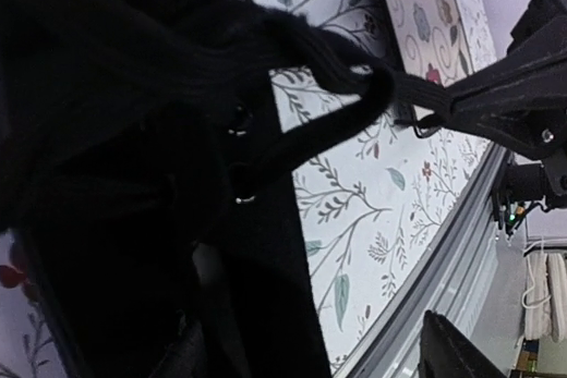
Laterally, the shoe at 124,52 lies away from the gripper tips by 1.8 inches to the left.
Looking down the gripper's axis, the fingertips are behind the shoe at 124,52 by 0.7 inches.
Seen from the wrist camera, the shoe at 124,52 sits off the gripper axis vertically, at 2.9 inches up.
